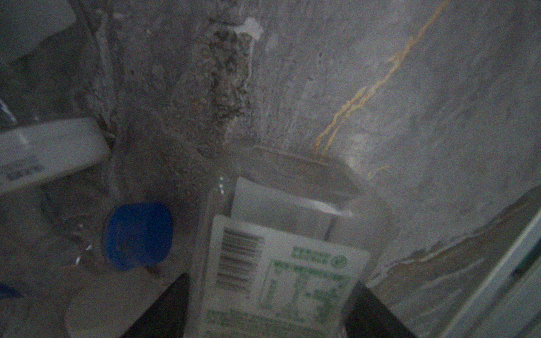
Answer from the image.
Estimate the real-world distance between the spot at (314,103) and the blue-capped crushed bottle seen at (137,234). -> 99 mm
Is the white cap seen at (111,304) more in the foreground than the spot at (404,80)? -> Nope
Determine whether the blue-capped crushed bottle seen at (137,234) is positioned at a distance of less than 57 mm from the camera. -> Nope
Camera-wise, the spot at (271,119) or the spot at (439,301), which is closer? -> The spot at (271,119)
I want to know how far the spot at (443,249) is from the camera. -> 104 mm
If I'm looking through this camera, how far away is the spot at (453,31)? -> 71 mm
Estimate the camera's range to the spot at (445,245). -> 103 mm
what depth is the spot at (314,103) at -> 85 mm
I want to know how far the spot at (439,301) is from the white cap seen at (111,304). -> 191 mm
